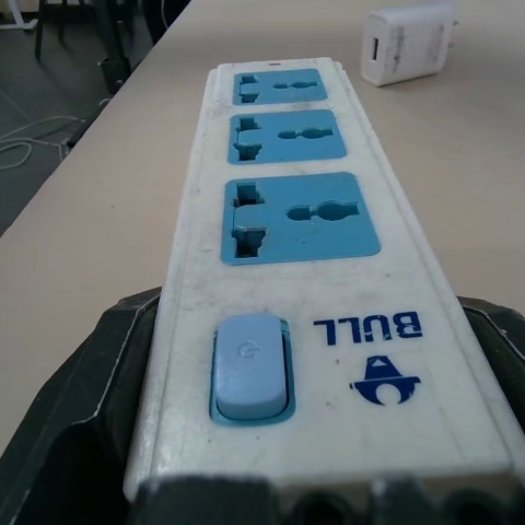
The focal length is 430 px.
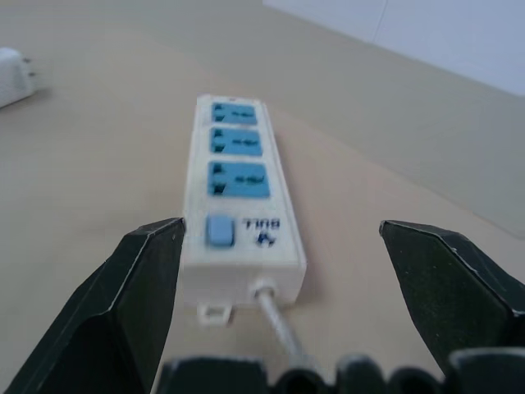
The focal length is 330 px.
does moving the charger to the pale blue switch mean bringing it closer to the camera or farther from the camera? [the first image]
closer
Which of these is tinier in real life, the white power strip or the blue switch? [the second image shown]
the blue switch
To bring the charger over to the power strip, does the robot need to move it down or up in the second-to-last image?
down
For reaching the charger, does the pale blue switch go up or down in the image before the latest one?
up
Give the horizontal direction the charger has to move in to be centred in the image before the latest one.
left
